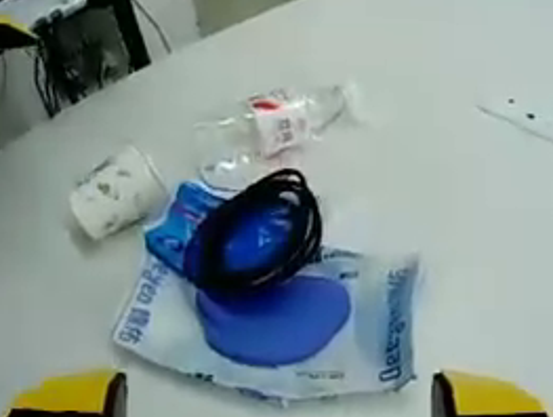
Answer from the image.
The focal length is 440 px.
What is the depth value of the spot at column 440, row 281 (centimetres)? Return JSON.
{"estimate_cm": 31.0}

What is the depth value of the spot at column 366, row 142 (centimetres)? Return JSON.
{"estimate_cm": 43.8}

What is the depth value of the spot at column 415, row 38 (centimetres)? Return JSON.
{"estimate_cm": 59.6}

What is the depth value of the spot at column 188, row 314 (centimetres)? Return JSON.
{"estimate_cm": 31.9}

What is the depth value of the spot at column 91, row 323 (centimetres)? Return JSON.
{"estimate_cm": 32.5}

